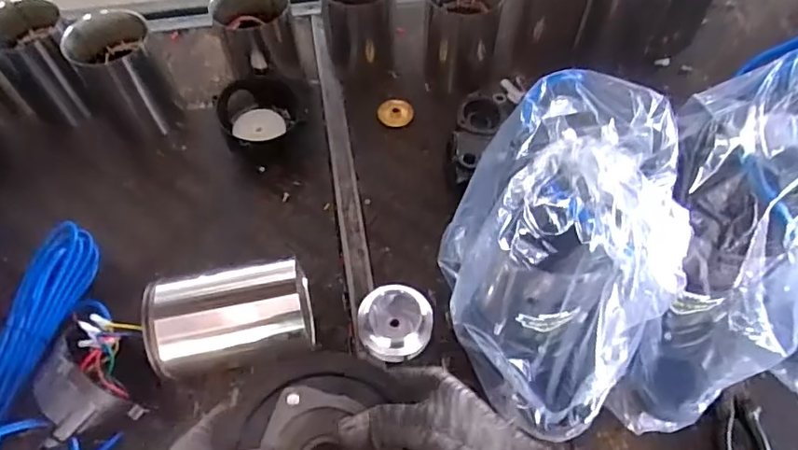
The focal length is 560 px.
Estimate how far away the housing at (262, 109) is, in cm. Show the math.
Endpoints: (216, 115), (301, 115)
Actual size ≈ 13.5 cm
Size in pixels = 301 − 216 = 85 px
Depth = focal length × actual size ÷ size in pixels = 560 × 13.5 ÷ 85 = 88.9 cm
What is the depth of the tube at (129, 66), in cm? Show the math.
Endpoints: (85, 14), (168, 135)
Actual size ≈ 23.2 cm
Size in pixels = √((168 − 85)² + (135 − 14)²) = 147 px
Depth = focal length × actual size ÷ size in pixels = 560 × 23.2 ÷ 147 = 88.4 cm
